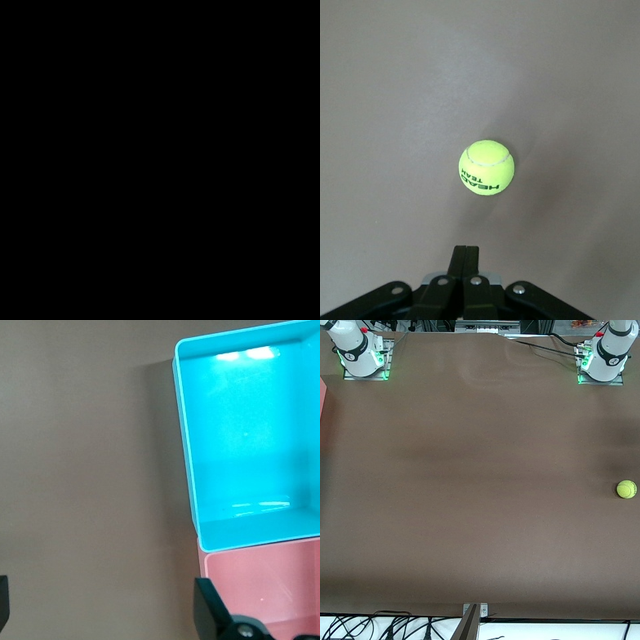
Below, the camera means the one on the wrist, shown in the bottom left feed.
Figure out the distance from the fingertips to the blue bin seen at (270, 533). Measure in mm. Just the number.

410

